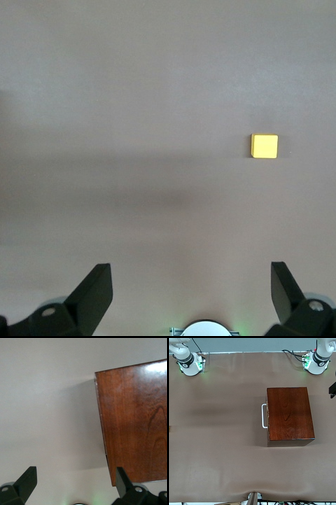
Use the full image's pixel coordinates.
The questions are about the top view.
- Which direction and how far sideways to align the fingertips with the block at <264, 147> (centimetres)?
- 13.3 centimetres to the right.
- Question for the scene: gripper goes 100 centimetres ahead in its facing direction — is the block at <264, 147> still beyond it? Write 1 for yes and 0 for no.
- 0
